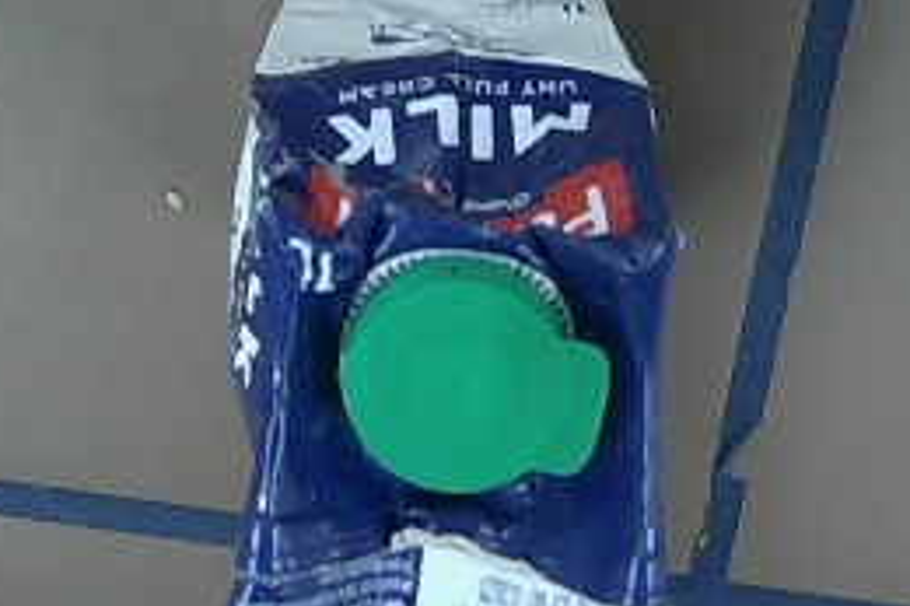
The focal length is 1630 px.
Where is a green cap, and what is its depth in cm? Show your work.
Pixel: (467, 380)
Edge pixels: (341, 371), (607, 371)
Span in pixels = 607 − 341 = 266 px
Real span ≈ 3.5 cm
Depth = focal length × real span ÷ span in pixels = 1630 × 3.5 ÷ 266 = 21.4 cm
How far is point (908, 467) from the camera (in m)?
0.41
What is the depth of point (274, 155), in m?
0.25
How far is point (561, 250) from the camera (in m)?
0.22
